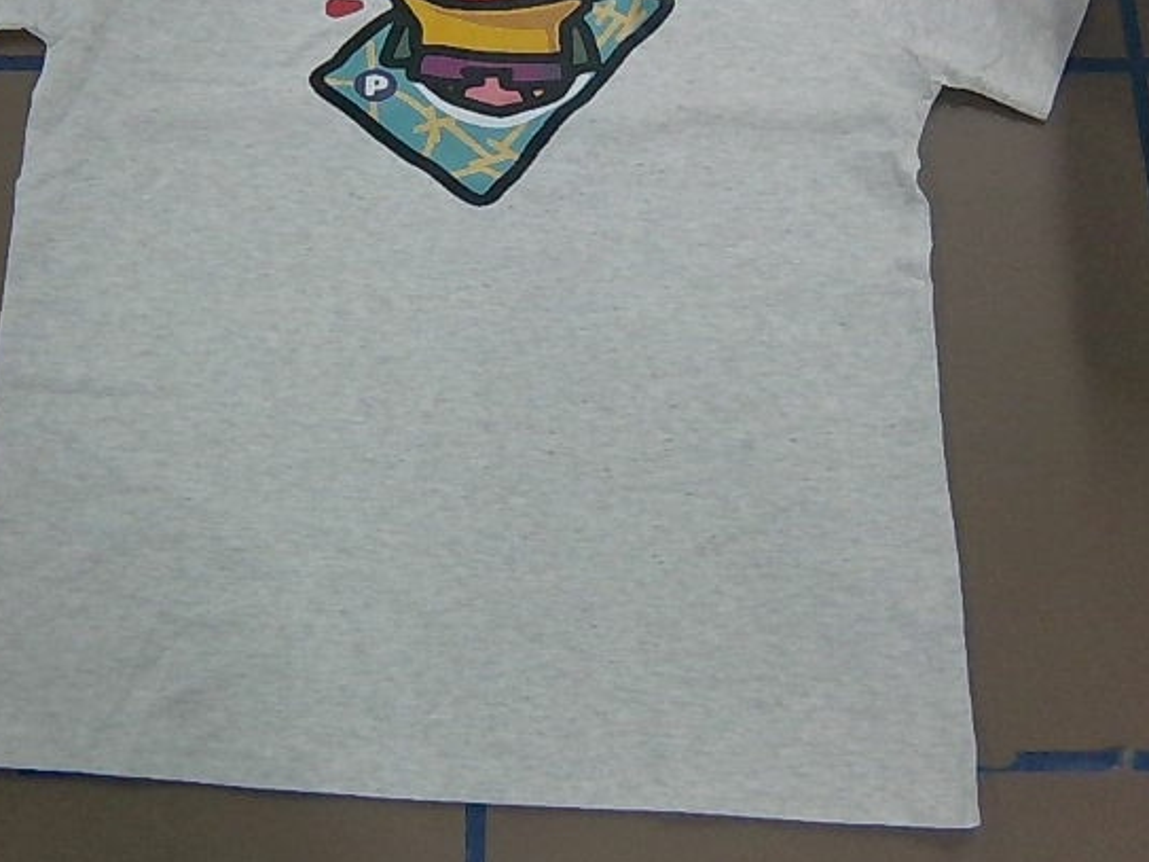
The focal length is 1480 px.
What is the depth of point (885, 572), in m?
0.79
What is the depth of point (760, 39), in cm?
90.4
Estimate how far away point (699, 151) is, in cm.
87.7
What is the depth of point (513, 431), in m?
0.82
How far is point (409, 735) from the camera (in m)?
0.76
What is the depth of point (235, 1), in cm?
90.7
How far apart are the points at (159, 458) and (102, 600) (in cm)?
7.9
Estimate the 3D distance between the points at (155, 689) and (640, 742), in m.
0.25
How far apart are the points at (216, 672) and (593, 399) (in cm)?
24.7
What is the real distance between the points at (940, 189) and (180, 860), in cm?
55.3
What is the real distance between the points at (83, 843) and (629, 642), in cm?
29.3
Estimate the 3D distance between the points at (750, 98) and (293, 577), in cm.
38.2
